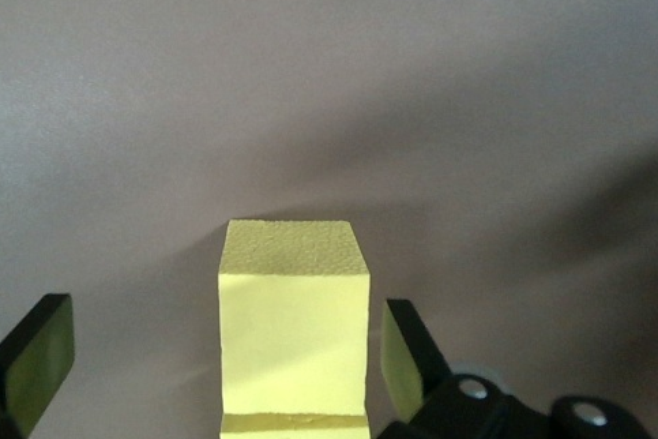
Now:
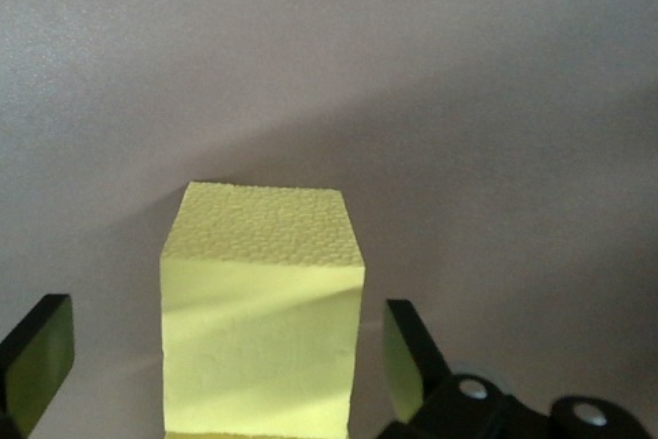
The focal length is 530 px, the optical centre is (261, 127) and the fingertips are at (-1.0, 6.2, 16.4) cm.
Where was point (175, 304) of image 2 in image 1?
[229, 311]
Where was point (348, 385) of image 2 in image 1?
[362, 371]
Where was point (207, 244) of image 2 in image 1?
[251, 264]
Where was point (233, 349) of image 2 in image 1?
[274, 344]
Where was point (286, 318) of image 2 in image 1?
[312, 317]
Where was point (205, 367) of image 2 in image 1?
[253, 360]
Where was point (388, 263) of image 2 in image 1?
[391, 279]
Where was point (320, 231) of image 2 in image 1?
[335, 251]
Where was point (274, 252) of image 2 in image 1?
[302, 267]
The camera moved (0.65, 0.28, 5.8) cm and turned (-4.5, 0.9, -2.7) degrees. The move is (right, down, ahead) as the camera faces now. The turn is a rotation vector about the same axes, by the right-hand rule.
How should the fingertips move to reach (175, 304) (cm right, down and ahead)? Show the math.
Match in image 1: (229, 311)
Lens distortion: small
Corrected for the turn = (229, 311) rotated by (4.5, -0.9, 2.7) degrees = (214, 264)
Shift in y = 264 - 304 = -40 px
Pixels from centre = 264 - 127 = 137 px
Depth = (focal length * move down - pixels from centre * move ahead) / shift = (530 * 0.28 - 137 * 5.8) / (-40) = (148.4 - 794.6) / (-40) = -646.2 / (-40) = 16.2 cm
Right of the camera = (x - centre x) * depth / focal length = (175 - 261) * 16.2 / 530 = -2.6 cm
Down from the camera = (y - centre y) * depth / focal length = (304 - 127) * 16.2 / 530 = 5.4 cm
From the fingertips = (right, down, depth) - fingertips = (-2.6, 5.4, 16.2) - (-1.0, 6.2, 16.4) = (-1.6, -0.8, -0.2) cm
Between the fingers? yes
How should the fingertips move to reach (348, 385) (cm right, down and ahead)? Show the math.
Match in image 1: (362, 371)
Lens distortion: small
Corrected for the turn = (362, 371) rotated by (4.5, -0.9, 2.7) degrees = (340, 326)
Shift in y = 326 - 385 = -59 px
Pixels from centre = 326 - 127 = 199 px
Depth = (focal length * move down - pixels from centre * move ahead) / shift = (530 * 0.28 - 199 * 5.8) / (-59) = (148.4 - 1154.2) / (-59) = -1005.8 / (-59) = 17.0 cm
Right of the camera = (x - centre x) * depth / focal length = (348 - 261) * 17.0 / 530 = 2.8 cm
Down from the camera = (y - centre y) * depth / focal length = (385 - 127) * 17.0 / 530 = 8.3 cm
From the fingertips = (right, down, depth) - fingertips = (2.8, 8.3, 17.0) - (-1.0, 6.2, 16.4) = (3.8, 2.1, 0.6) cm
Between the fingers? no
